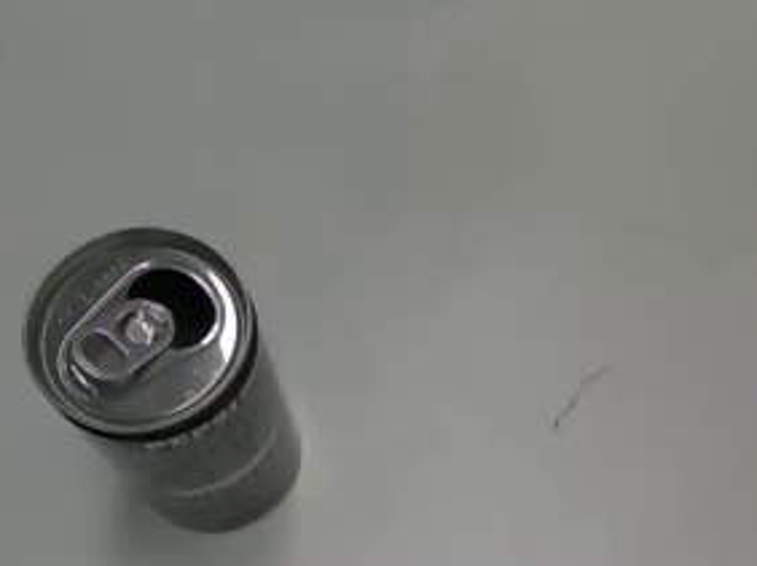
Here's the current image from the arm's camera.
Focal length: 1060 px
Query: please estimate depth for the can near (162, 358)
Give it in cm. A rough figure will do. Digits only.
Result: 24
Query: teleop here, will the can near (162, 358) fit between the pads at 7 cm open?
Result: Yes
